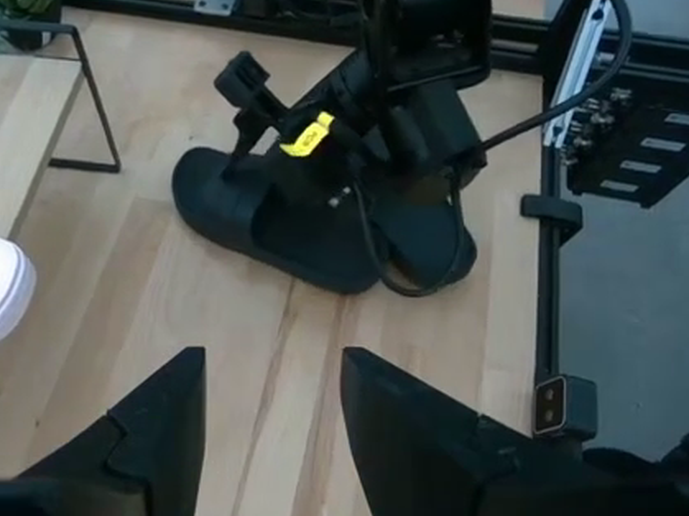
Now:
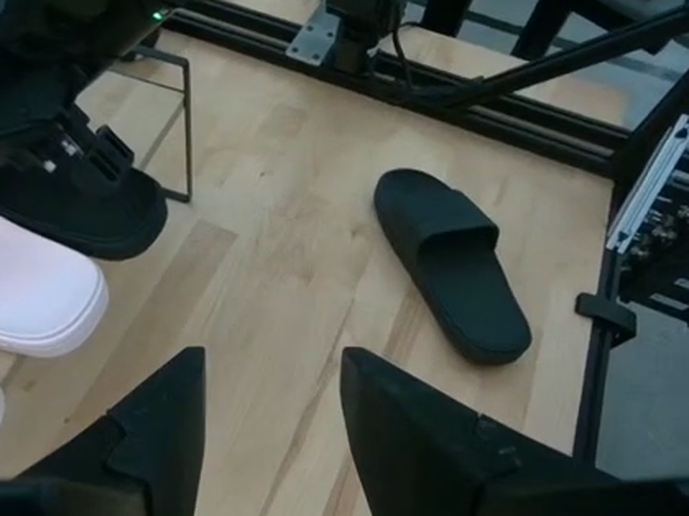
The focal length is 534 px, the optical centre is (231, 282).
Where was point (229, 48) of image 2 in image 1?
[136, 14]
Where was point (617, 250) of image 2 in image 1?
[554, 145]
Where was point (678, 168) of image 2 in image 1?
[600, 50]
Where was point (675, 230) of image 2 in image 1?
[612, 114]
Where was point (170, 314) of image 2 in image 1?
[121, 297]
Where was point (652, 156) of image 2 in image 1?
[573, 43]
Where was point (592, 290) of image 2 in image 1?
[536, 190]
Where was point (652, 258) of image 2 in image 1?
[595, 146]
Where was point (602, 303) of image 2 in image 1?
[547, 201]
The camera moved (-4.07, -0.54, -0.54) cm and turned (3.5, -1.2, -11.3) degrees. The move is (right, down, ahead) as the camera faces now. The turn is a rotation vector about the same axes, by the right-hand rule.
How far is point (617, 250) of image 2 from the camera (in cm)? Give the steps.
In image 1: (554, 145)
Lens distortion: small
With the camera's turn undone = (554, 145) rotated by (-3.5, 1.2, 11.3) degrees = (584, 244)
Disparity in x = 584 - 617 = -33 px
Pixels from centre = 584 - 231 = 353 px
Depth = (focal length * move right - pixels from centre * move ahead) / disparity = (534 * (-4.07) - 353 * (-0.54)) / (-33) = (-2173.38 - (-190.62)) / (-33) = -1982.76 / (-33) = 60.1 cm
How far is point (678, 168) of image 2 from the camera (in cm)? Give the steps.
In image 1: (600, 50)
Lens distortion: too large to triangulate
Depth by eye: about 64.3 cm
